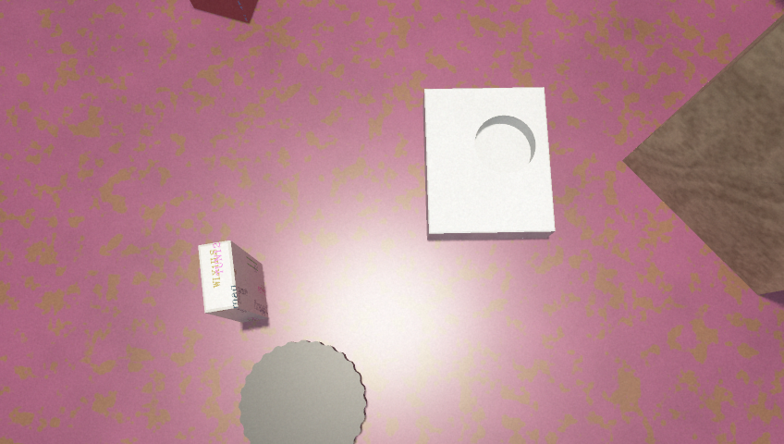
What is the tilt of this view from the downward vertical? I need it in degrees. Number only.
12
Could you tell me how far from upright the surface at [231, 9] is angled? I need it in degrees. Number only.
0
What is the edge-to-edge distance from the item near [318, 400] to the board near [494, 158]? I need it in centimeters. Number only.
5.6
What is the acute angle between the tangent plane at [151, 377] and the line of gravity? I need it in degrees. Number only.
90
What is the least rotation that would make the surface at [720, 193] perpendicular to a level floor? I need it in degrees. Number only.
0
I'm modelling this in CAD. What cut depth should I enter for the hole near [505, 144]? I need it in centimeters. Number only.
0.9
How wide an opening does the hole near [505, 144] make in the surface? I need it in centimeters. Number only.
2.4
